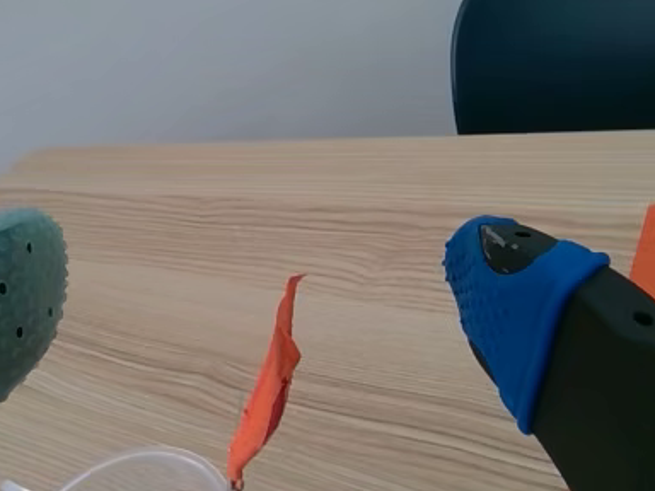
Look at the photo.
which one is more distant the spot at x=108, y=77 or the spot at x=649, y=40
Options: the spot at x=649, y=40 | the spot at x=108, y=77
the spot at x=108, y=77
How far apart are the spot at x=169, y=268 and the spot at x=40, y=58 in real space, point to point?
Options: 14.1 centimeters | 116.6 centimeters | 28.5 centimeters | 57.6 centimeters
57.6 centimeters
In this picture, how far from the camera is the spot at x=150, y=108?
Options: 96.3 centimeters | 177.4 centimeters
96.3 centimeters
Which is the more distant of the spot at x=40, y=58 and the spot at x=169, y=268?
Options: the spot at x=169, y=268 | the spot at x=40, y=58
the spot at x=40, y=58
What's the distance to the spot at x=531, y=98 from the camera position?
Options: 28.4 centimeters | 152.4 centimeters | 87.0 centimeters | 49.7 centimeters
49.7 centimeters
